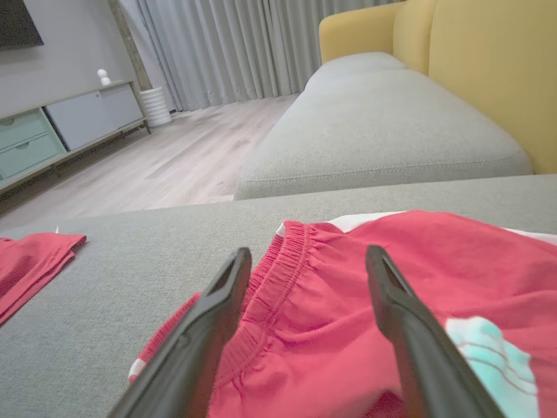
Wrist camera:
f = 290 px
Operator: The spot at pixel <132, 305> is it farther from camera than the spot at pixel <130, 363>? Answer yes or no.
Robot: Yes
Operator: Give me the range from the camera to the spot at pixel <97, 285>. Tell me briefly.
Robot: Maybe 27.6 centimetres.
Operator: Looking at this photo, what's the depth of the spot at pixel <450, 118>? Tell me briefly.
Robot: Estimated at 57.1 centimetres.
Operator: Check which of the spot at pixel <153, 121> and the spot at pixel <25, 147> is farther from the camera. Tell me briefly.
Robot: The more distant is the spot at pixel <153, 121>.
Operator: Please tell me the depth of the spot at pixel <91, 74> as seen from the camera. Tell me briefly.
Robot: Approximately 278.8 centimetres.
